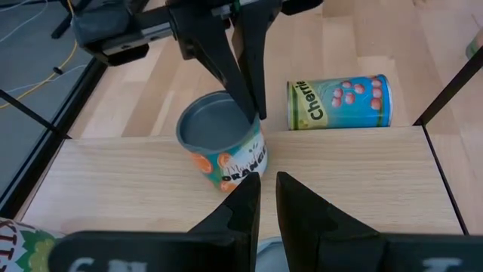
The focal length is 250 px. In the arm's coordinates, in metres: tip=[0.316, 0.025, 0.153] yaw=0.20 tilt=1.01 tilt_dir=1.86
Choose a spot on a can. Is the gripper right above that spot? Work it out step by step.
Can: pixel (339, 103)
Spot straight below the gripper: (280, 257)
Offset right in the picture: about 0.073 m
Offset up in the picture: about 0.122 m
Picture right, in the arm's axes = (cos(yaw), sin(yaw)) = (cos(0.20), sin(0.20)) = (0.980, 0.199)
Picture up, in the arm's axes = (-sin(yaw), cos(yaw)) = (-0.199, 0.980)
Move = offset right * picture right + offset up * picture up = 0.073 * (0.980, 0.199) + 0.122 * (-0.199, 0.980) = (0.047, 0.134) m
Target = tip + move = (0.316, 0.025) + (0.047, 0.134) = (0.363, 0.159) m
Length of the move = sqrt(0.047^2 + 0.134^2) = 0.142 m
Lined up (within 0.02 m)? 0.142 >= 0.02, so no
